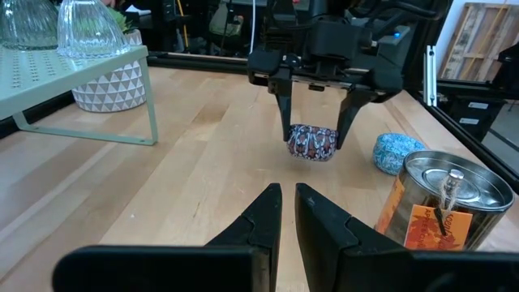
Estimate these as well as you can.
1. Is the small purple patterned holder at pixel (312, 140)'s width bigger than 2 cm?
Yes
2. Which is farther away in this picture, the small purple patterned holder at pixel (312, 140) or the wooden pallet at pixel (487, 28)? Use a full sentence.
Of the small purple patterned holder at pixel (312, 140) and the wooden pallet at pixel (487, 28), the more remote from the camera is the wooden pallet.
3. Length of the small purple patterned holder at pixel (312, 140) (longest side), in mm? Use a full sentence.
Taking its longest dimension, the small purple patterned holder at pixel (312, 140) measures about 57 mm.
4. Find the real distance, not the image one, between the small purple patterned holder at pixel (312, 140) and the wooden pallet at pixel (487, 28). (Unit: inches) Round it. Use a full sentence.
The small purple patterned holder at pixel (312, 140) and the wooden pallet at pixel (487, 28) are 163 in apart.
